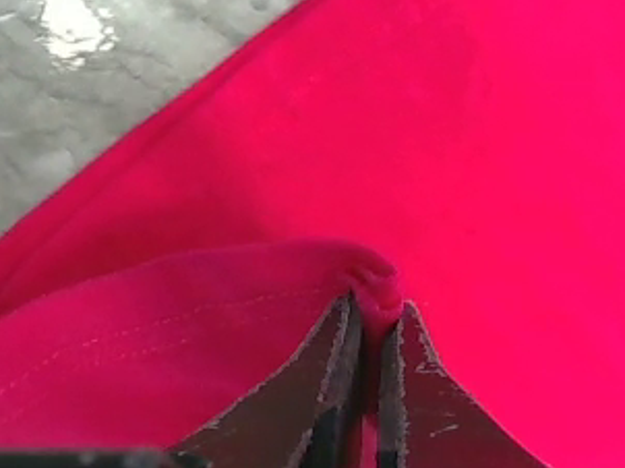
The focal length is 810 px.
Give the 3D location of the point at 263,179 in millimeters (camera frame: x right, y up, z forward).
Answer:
(-12, 15, 218)

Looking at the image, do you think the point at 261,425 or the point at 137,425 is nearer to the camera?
the point at 261,425

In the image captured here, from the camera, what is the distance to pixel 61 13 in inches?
7.58

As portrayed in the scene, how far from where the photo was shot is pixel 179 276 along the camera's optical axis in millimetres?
192

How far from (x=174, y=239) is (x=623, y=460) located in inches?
7.43

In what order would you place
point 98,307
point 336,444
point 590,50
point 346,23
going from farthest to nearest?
point 590,50 → point 346,23 → point 98,307 → point 336,444

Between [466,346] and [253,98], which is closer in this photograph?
[253,98]

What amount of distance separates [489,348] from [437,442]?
180mm

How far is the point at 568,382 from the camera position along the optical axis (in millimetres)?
272

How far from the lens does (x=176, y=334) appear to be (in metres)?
0.195

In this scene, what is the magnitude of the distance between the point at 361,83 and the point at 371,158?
21mm

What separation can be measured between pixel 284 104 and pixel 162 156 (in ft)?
0.112

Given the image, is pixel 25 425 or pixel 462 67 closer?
pixel 25 425

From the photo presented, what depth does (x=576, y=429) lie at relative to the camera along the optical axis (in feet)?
0.912

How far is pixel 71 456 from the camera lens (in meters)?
0.036

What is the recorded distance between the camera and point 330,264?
19.0 cm

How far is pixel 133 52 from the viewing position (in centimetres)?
20.0

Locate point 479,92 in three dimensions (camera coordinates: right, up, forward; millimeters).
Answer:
(49, 42, 235)

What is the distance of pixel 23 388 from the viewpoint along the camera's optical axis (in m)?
0.195

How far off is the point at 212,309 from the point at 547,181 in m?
0.117

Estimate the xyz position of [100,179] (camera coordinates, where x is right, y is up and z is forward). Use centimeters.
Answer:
(-5.1, 1.3, 20.4)

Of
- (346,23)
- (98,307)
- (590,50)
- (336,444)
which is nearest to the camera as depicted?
(336,444)

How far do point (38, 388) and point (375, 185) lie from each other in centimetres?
10.0
